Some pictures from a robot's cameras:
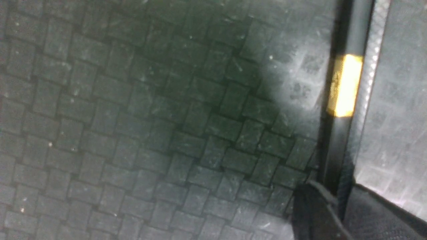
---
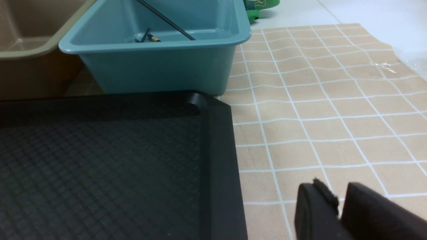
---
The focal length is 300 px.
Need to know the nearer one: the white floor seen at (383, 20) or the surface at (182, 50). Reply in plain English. It's the surface at (182, 50).
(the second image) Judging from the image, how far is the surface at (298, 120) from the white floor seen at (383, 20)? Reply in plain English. About 0.372 metres.
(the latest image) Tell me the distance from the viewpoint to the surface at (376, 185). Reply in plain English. 0.287 metres from the camera.
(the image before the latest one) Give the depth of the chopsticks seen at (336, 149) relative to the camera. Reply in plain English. The depth is 0.114 metres.
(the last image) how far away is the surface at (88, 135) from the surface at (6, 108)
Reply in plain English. It's about 0.132 metres.
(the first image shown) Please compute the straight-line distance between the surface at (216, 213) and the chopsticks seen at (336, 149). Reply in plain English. The distance is about 0.055 metres.
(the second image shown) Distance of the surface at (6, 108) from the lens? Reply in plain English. The camera is 0.403 metres from the surface at (6, 108).
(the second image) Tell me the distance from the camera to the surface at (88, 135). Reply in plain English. It's roughly 0.371 metres from the lens.
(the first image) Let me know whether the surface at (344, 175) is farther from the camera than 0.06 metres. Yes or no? yes
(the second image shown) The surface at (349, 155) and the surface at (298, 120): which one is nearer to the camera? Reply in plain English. The surface at (349, 155) is closer to the camera.
